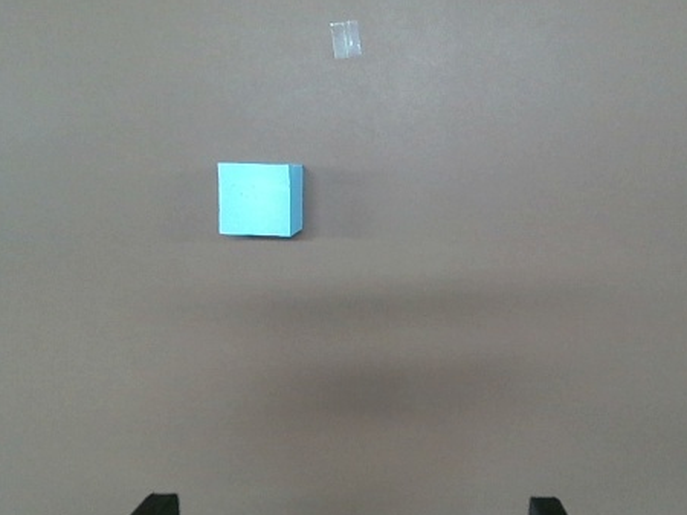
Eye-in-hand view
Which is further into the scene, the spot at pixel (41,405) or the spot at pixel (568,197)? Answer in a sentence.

Comparing how far the spot at pixel (41,405) and the spot at pixel (568,197) are from the camera, the farther is the spot at pixel (41,405).

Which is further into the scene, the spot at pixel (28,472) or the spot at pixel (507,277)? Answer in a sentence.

Comparing how far the spot at pixel (28,472) and the spot at pixel (507,277) are from the camera, the farther is the spot at pixel (28,472).

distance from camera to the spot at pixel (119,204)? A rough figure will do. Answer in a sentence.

The spot at pixel (119,204) lies at roughly 58 cm from the camera.

